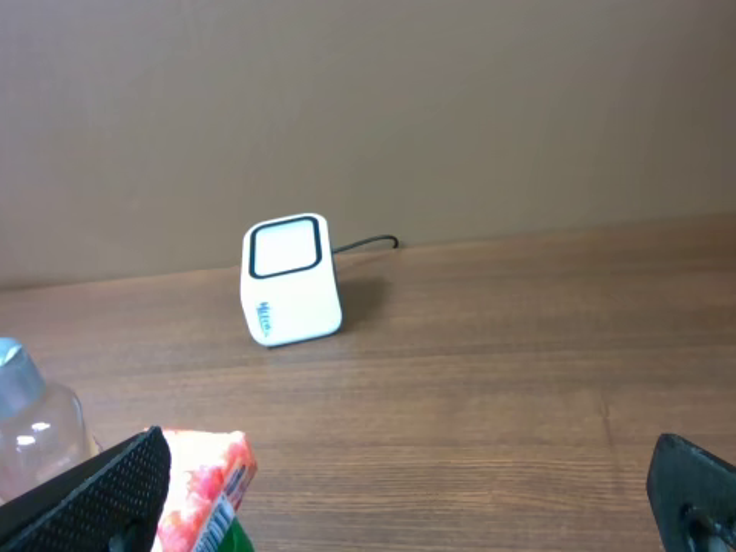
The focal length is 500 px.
Prompt: Up or down, in the image from the gripper's camera, to point the fingers at the white barcode label at pixel (221, 519)?
Response: down

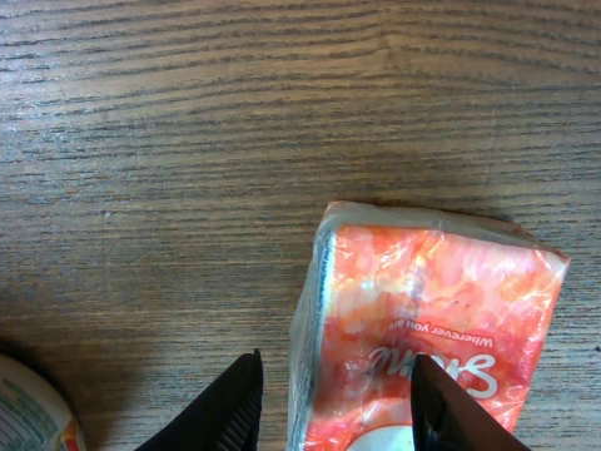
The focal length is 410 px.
Prompt: Up or down, in the image from the gripper's camera, to point the fingers at the orange pack at pixel (433, 283)?
Response: up

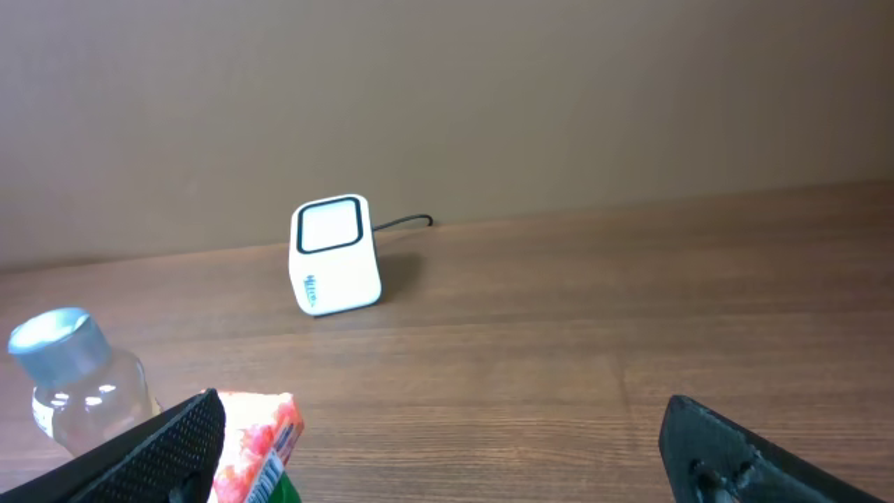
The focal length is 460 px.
Prompt: Up or down, in the image from the gripper's camera, to point the fingers at the white barcode label at pixel (271, 472)?
Response: down

